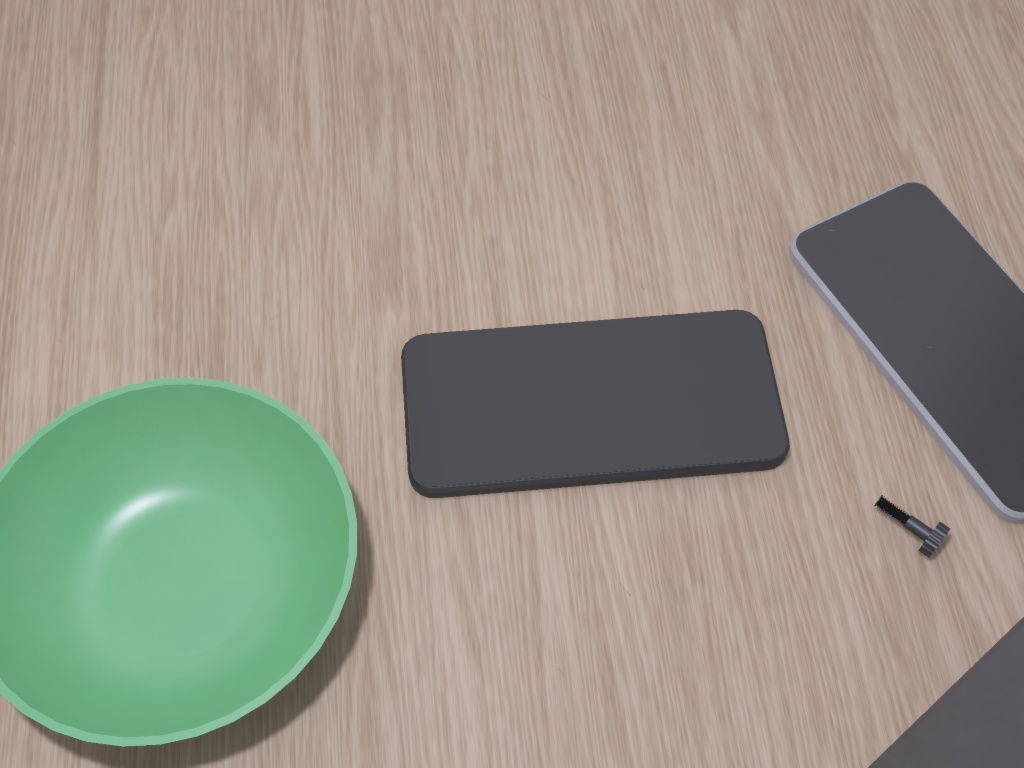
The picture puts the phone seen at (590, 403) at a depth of 53.1 centimetres.
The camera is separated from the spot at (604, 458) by 51.8 centimetres.
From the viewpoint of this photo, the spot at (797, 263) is 57.2 centimetres away.
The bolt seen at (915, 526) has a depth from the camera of 50.2 centimetres.
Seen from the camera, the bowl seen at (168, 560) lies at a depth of 50.0 centimetres.
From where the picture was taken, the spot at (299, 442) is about 49.4 centimetres away.
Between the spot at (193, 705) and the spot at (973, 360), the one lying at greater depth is the spot at (973, 360).
